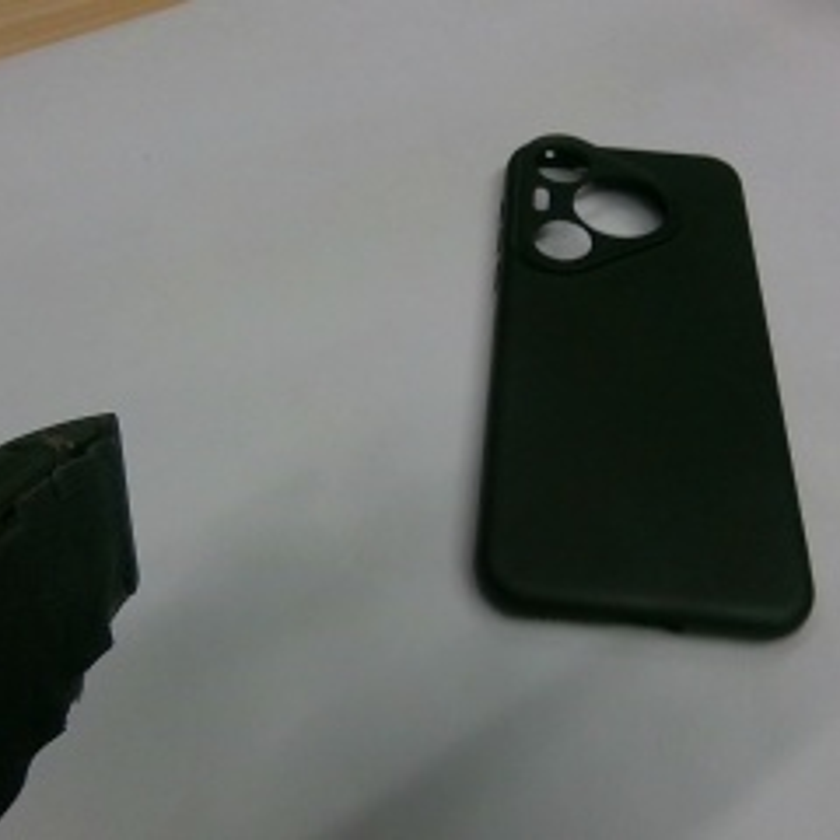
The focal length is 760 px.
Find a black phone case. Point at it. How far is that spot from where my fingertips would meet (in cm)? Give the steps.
Where the fingertips would meet: pixel (503, 464), depth ≈ 11.2 cm
Black phone case: pixel (642, 530), depth ≈ 17.8 cm
Forward = object depth - fingertip depth = 17.8 - 11.2 = 6.6 cm
Right of the fingertips ≈ 3.9 cm
Down from the fingertips ≈ 1.9 cm
Total distance = √(forward² + right² + down²) = √(6.6² + 3.9² + 1.9²) = 7.9 cm
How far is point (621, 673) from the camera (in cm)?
16.9
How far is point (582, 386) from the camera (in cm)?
20.0
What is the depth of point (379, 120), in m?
0.275
